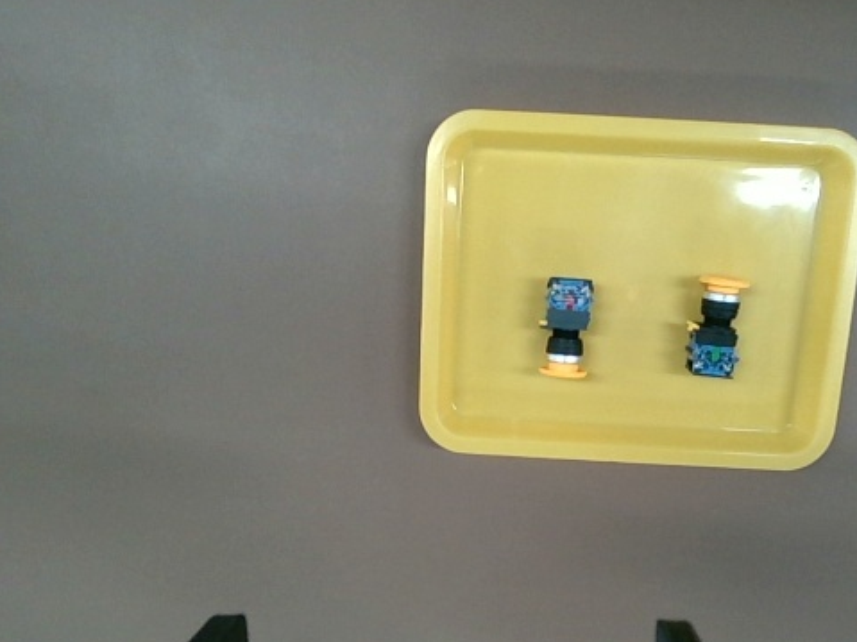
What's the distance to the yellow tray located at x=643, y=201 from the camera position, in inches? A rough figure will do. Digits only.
22
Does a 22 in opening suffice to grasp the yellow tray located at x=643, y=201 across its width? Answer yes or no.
yes
